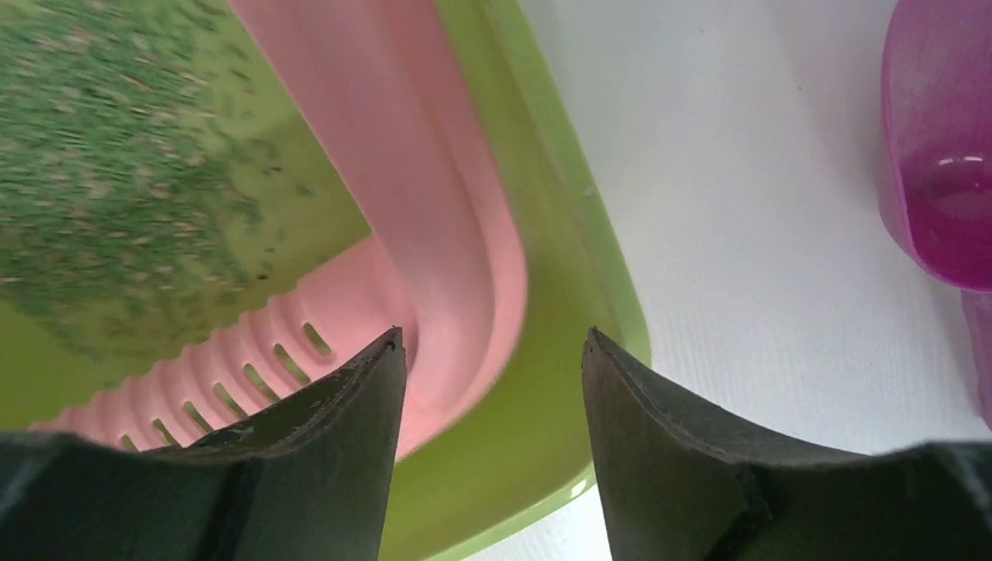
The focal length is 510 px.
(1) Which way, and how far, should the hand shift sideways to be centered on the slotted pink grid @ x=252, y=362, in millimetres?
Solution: Left by 109 millimetres
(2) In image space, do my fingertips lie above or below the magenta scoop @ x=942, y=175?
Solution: Below
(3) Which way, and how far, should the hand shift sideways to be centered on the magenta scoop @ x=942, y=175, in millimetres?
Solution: Right by 173 millimetres
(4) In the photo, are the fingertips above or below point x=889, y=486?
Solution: Above
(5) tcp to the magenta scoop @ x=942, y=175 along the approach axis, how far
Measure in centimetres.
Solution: 7.2 centimetres
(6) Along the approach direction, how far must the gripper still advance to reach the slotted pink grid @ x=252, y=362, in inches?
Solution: 1.2 inches
